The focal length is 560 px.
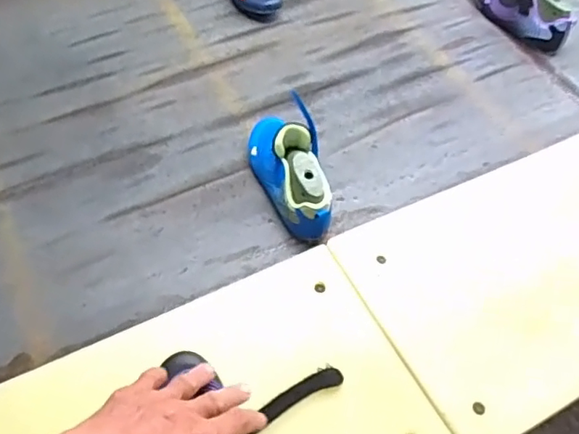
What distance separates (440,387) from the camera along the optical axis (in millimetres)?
552

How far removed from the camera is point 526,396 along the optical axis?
21.84 inches

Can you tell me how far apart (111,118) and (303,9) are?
41.4 cm

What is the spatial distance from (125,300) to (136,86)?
1.274 feet

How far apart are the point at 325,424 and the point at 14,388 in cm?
29.3

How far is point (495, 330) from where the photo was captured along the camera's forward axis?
595mm

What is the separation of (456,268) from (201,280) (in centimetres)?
29.6

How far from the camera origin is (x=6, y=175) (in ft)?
2.475

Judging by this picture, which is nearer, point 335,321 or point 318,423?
point 318,423

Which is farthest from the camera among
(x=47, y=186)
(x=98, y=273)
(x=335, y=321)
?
(x=47, y=186)

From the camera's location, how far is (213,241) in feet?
2.337

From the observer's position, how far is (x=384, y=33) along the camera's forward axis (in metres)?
0.997

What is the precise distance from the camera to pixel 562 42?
97.3 centimetres

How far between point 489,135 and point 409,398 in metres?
0.475

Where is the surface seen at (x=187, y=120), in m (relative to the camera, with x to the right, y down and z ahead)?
(-0.150, -0.142, 0.834)

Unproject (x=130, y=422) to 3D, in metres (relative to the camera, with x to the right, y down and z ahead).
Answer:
(-0.105, 0.135, 0.371)

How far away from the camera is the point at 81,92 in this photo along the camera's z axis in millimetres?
873

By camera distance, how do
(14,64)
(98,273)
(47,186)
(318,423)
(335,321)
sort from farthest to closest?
(14,64) > (47,186) > (98,273) > (335,321) > (318,423)

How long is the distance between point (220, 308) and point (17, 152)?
1.328 feet

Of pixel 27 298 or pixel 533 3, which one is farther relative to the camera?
pixel 533 3

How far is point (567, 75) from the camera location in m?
0.947

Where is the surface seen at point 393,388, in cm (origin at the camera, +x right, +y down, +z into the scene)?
(10.2, 16.7, 55.1)
